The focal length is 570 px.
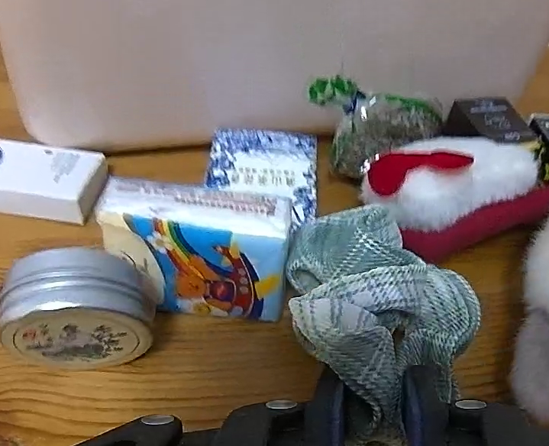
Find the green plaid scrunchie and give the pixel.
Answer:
(385, 300)

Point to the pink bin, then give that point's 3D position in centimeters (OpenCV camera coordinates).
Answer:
(279, 2), at (0.0, -8.5, 21.0)

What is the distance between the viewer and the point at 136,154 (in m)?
0.27

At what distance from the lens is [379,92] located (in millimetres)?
261

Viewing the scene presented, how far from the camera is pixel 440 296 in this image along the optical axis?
143 millimetres

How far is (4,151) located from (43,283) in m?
0.12

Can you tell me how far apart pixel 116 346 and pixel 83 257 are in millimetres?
34

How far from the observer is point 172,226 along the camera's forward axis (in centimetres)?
18.2

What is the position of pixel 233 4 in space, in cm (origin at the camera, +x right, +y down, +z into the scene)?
(-1.8, -8.3, 20.8)

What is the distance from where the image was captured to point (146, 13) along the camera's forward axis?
0.20m

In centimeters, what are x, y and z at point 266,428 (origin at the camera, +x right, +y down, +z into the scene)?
(-0.2, 3.5, 9.4)

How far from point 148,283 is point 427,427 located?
0.12 metres

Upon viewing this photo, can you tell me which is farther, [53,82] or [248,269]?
[53,82]

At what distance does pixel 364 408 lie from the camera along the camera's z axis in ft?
0.43

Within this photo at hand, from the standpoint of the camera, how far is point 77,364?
0.19 meters

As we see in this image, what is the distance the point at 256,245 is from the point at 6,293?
8.2cm

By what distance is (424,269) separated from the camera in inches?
5.82

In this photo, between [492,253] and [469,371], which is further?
[492,253]
